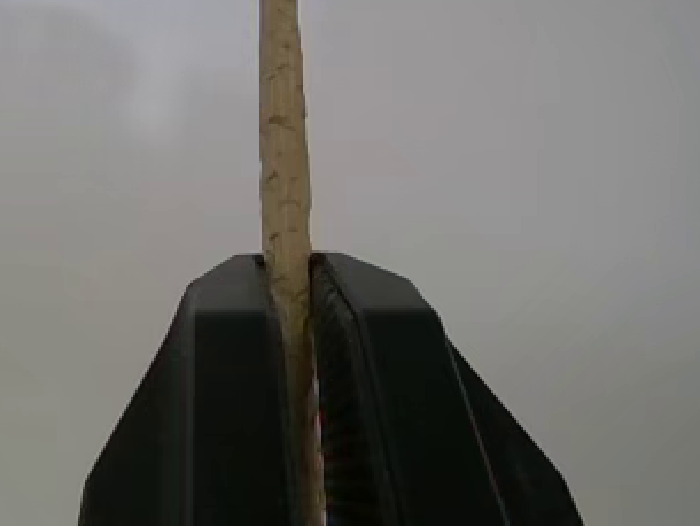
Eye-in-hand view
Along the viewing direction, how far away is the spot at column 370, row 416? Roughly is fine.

7 centimetres.

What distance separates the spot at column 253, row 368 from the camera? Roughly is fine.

7 centimetres.

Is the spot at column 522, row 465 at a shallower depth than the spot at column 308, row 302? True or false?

True.

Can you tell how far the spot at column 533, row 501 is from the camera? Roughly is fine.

7 centimetres.

